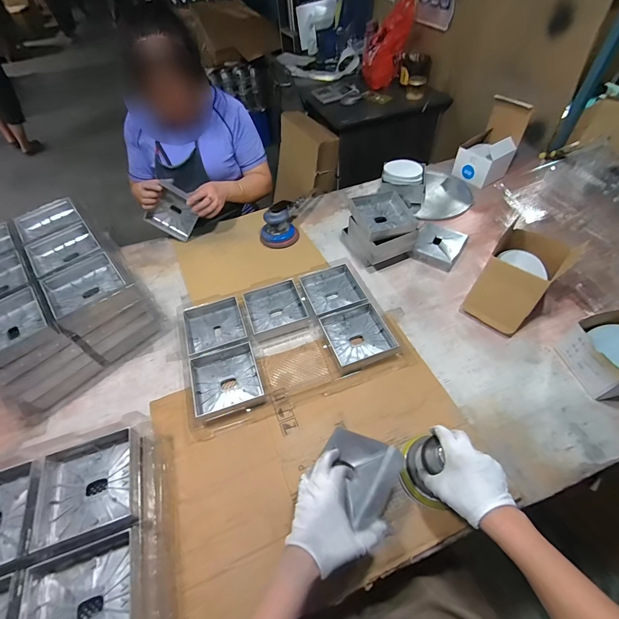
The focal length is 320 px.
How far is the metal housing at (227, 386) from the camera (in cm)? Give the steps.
Edges: (191, 393), (259, 371)
Real size: about 14.8 cm
Apparent size = sqrt((259 - 191)^2 + (393 - 371)^2) = 71 px
Distance = focal length * real size / apparent size = 320 * 14.8 / 71 = 66.7 cm
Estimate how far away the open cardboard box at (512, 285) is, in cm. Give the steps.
Edges: (548, 236), (493, 329)
Real size: about 25.4 cm
Apparent size = sqrt((548 - 493)^2 + (329 - 236)^2) = 108 px
Distance = focal length * real size / apparent size = 320 * 25.4 / 108 = 75.3 cm
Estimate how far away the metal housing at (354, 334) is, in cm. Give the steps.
Edges: (331, 352), (388, 327)
Real size: about 14.0 cm
Apparent size = sqrt((388 - 331)^2 + (352 - 327)^2) = 62 px
Distance = focal length * real size / apparent size = 320 * 14.0 / 62 = 72.3 cm
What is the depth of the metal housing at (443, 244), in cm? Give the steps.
Edges: (416, 238), (460, 255)
Real size: about 13.2 cm
Apparent size = sqrt((460 - 416)^2 + (255 - 238)^2) = 47 px
Distance = focal length * real size / apparent size = 320 * 13.2 / 47 = 89.9 cm
